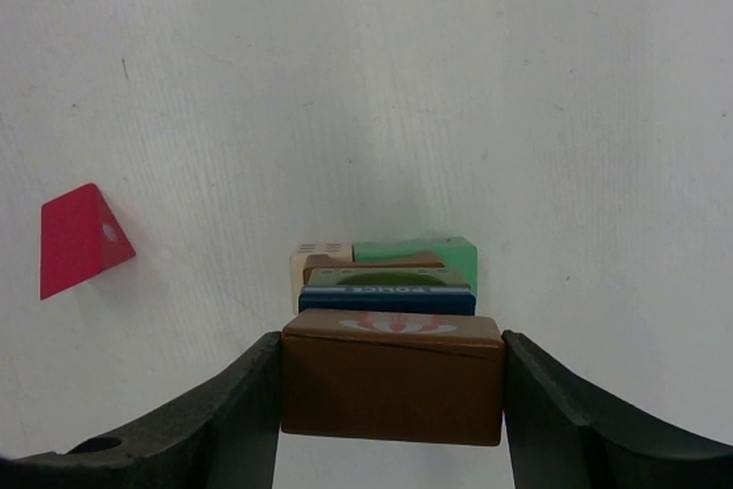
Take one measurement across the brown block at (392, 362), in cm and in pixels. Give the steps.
True span ≈ 3.3 cm
Opposite edges: (389, 439), (395, 313)
Span in pixels = √((395 − 389)² + (439 − 313)²) = 126 px
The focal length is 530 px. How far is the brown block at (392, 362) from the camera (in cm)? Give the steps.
Depth = focal length × true span / span in pixels = 530 × 3.3 / 126 = 13.9 cm
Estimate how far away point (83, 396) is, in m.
0.277
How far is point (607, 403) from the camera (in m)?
0.091
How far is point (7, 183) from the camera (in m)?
0.251
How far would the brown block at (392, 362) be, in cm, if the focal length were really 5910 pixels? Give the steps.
Depth = focal length × true span / span in pixels = 5910 × 3.3 / 126 = 154.8 cm
